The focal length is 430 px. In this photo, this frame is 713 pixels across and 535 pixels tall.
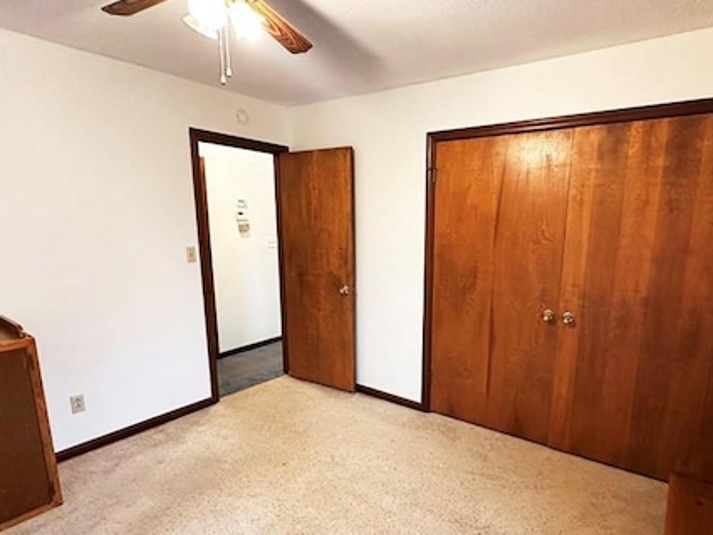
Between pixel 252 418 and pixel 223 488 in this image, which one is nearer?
pixel 223 488

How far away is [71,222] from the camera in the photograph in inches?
102

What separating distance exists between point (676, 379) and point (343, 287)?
87.8 inches

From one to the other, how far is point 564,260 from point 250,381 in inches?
109

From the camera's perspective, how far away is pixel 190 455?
8.49 feet

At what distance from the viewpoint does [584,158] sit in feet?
7.45

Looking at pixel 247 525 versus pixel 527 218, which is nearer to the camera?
pixel 247 525

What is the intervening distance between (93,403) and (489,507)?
236 centimetres

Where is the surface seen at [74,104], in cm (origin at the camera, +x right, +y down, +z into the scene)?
(-150, -86, 261)

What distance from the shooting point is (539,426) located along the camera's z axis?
2.53m

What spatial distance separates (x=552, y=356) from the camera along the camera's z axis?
2448 mm

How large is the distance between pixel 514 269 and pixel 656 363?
915 mm

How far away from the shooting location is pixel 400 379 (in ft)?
10.5

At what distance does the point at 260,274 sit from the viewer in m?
4.99

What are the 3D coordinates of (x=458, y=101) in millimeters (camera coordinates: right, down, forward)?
(658, -1021, 2749)

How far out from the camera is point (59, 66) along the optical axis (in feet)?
8.36

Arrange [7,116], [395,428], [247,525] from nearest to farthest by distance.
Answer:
[247,525] < [7,116] < [395,428]

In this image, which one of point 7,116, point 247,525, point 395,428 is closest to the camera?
point 247,525

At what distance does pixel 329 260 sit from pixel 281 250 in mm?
573

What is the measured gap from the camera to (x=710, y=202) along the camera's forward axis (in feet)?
6.31

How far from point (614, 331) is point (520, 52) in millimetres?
1583

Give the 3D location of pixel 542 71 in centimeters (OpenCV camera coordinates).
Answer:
(105, -108, 242)

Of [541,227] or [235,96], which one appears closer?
[541,227]
